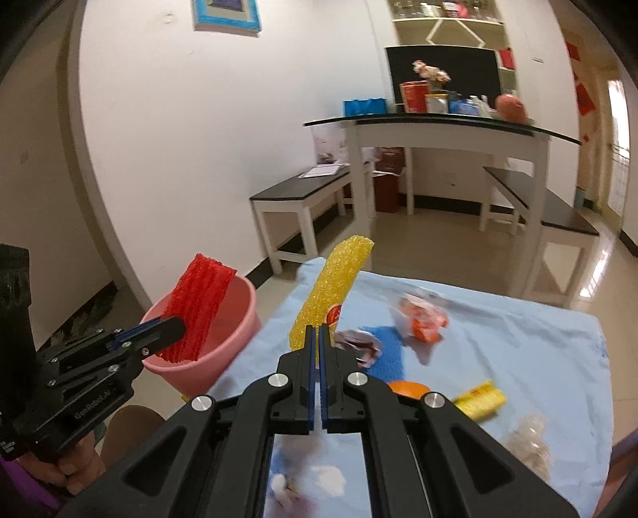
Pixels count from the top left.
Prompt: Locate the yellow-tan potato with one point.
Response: can't see any yellow-tan potato

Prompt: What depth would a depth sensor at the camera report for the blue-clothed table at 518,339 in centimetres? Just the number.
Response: 22.9

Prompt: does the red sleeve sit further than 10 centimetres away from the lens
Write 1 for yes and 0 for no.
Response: 1

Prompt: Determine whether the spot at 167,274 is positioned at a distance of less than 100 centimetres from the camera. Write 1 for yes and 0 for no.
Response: 1

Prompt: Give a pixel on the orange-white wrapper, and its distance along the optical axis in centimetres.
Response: 423,323, 26.6 centimetres

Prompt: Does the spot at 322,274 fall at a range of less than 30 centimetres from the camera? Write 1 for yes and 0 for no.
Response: 1

